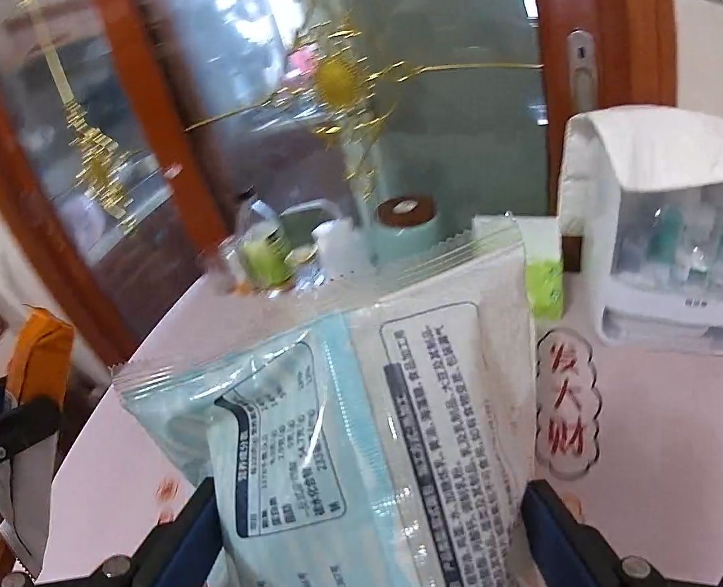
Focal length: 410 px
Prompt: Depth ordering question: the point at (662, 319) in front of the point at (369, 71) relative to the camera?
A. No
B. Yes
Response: B

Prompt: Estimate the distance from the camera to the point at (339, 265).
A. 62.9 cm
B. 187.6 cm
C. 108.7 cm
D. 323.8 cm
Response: A

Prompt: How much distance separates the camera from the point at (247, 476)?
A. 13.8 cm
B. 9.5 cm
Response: B

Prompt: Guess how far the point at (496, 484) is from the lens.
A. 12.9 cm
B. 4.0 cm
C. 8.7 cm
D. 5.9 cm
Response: C

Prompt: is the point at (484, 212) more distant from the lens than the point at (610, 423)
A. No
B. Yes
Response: B

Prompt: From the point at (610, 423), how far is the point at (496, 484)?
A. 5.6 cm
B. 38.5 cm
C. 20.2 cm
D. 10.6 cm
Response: B

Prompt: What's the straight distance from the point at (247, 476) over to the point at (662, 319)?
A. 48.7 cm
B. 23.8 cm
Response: A

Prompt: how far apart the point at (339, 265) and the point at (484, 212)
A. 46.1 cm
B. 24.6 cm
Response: B

